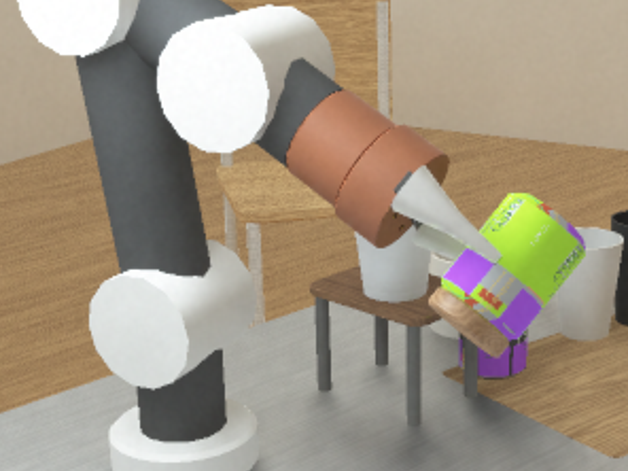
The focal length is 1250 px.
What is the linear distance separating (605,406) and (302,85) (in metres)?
0.445

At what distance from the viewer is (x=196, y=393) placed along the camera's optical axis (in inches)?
39.71

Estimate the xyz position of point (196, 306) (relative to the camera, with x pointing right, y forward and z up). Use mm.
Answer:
(-91, 970, -55)

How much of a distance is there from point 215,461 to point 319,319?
20.9 centimetres

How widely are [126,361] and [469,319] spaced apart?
0.985 feet

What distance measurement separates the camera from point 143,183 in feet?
3.151

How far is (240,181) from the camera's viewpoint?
9.212 feet

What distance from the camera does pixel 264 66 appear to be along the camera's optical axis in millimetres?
879

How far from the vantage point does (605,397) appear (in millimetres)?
1147

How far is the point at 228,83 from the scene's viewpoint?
0.894 m

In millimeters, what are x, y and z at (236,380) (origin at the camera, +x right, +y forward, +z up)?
(-75, 1217, -141)

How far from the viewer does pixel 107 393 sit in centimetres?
120.0

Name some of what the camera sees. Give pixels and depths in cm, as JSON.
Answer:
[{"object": "jar", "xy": [514, 276], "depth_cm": 83.5}, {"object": "cup", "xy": [590, 287], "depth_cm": 125.5}]

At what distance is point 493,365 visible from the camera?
1187 millimetres
